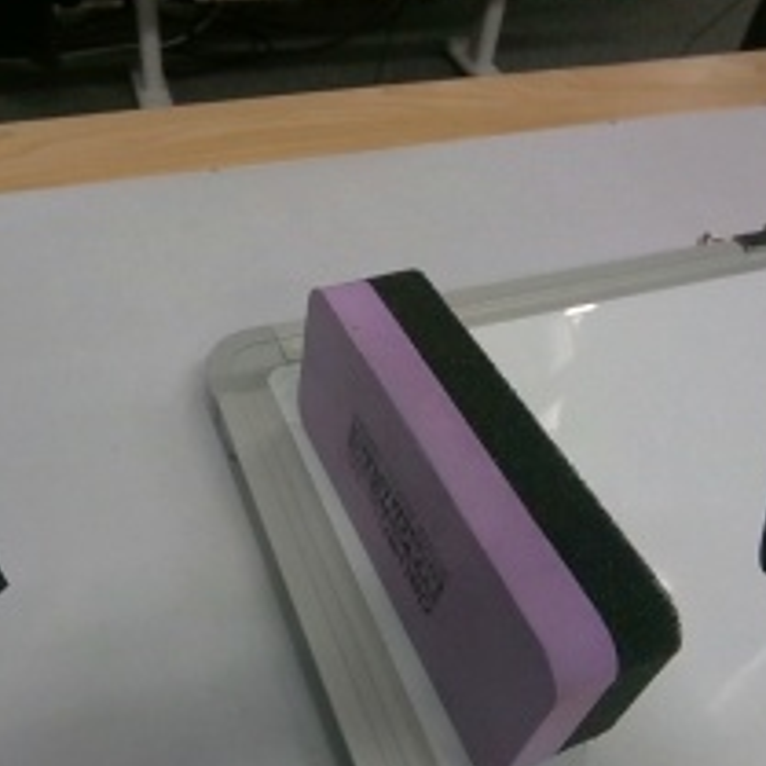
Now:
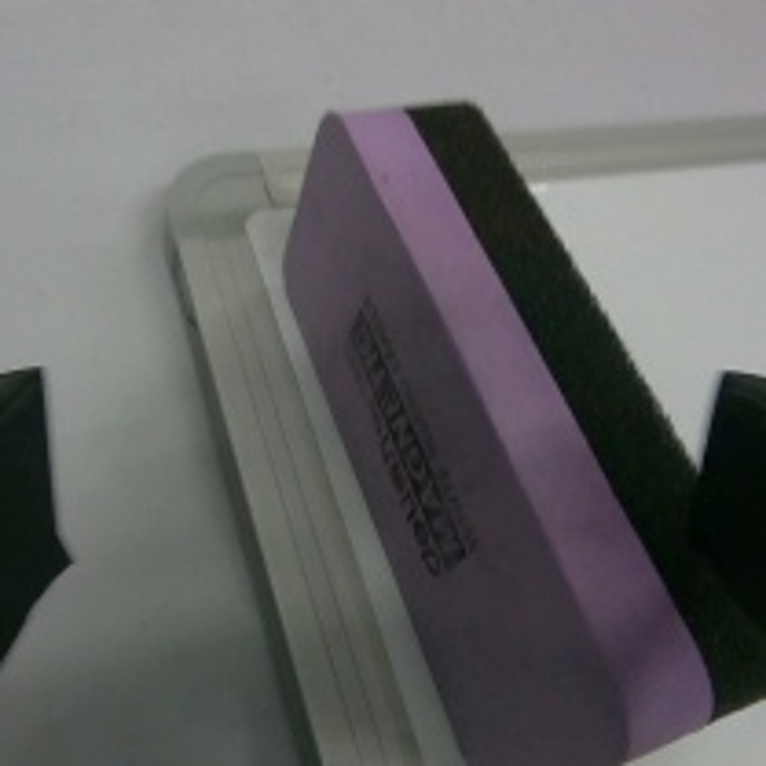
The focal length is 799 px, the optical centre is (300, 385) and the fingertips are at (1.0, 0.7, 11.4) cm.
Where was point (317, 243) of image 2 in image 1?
[318, 384]
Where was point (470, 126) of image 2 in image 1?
[416, 285]
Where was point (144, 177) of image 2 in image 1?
[186, 354]
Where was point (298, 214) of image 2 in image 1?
[303, 365]
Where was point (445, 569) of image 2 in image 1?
[433, 605]
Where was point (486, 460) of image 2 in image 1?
[444, 511]
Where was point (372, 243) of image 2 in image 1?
[352, 375]
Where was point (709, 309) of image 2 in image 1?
[647, 399]
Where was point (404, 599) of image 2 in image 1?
[411, 640]
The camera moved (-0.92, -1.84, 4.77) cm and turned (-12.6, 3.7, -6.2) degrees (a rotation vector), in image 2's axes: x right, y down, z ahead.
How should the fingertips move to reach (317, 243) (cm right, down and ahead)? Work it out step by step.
In image 1: (318, 384)
Lens distortion: small
With the camera's turn undone = (318, 384) rotated by (12.6, -3.7, 6.2) degrees = (276, 205)
Shift in x = 276 − 317 = -41 px
Pixels from centre = 276 − 300 = -24 px
Depth = (focal length × move right − pixels from centre × move ahead) ÷ shift = (799 × (-0.92) − (-24) × 4.77) ÷ (-41) = (-735.08 − (-114.48)) ÷ (-41) = -620.6 ÷ (-41) = 15.1 cm
Right of the camera = (x − centre x) × depth ÷ focal length = (317 − 300) × 15.1 ÷ 799 = 0.3 cm
Down from the camera = (y − centre y) × depth ÷ focal length = (243 − 385) × 15.1 ÷ 799 = -2.7 cm
Offset = (right, down, depth) − fingertips = (0.3, -2.7, 15.1) − (1.0, 0.7, 11.4) = (-0.7, -3.4, 3.7) cm
Between the fingers? no
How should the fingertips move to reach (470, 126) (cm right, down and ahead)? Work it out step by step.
In image 1: (416, 285)
Lens distortion: small
With the camera's turn undone = (416, 285) rotated by (12.6, -3.7, 6.2) degrees = (389, 112)
Shift in x = 389 − 470 = -81 px
Pixels from centre = 389 − 300 = 89 px
Depth = (focal length × move right − pixels from centre × move ahead) ÷ shift = (799 × (-0.92) − 89 × 4.77) ÷ (-81) = (-735.08 − 424.53) ÷ (-81) = -1159.61 ÷ (-81) = 14.3 cm
Right of the camera = (x − centre x) × depth ÷ focal length = (470 − 300) × 14.3 ÷ 799 = 3.0 cm
Down from the camera = (y − centre y) × depth ÷ focal length = (126 − 385) × 14.3 ÷ 799 = -4.6 cm
Offset = (right, down, depth) − fingertips = (3.0, -4.6, 14.3) − (1.0, 0.7, 11.4) = (2.0, -5.3, 2.9) cm
Between the fingers? no
